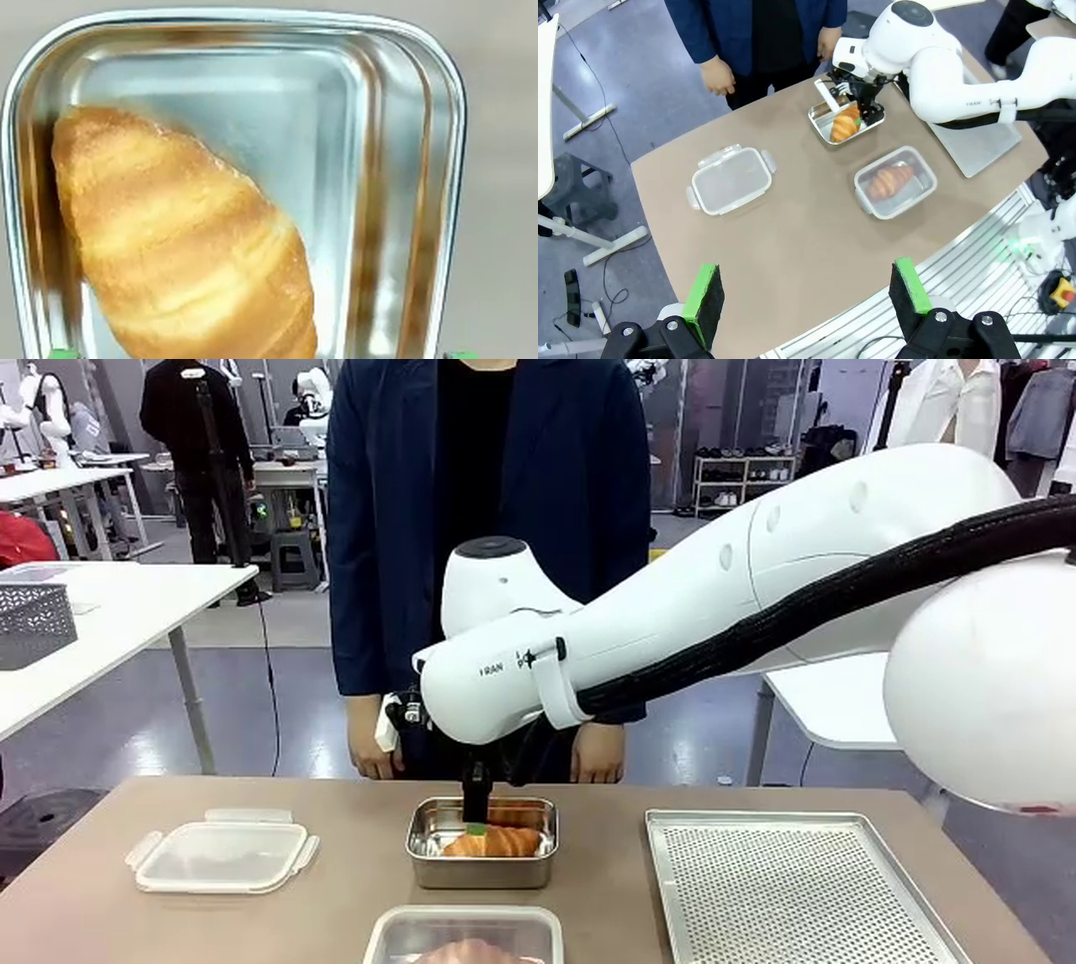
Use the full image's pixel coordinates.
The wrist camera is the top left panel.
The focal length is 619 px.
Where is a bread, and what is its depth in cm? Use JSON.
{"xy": [188, 269], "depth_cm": 17.6}
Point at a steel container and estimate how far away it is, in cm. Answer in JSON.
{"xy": [412, 77], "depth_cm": 18.3}
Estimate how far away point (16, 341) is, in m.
0.223
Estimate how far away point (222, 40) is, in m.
0.193
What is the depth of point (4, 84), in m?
0.195
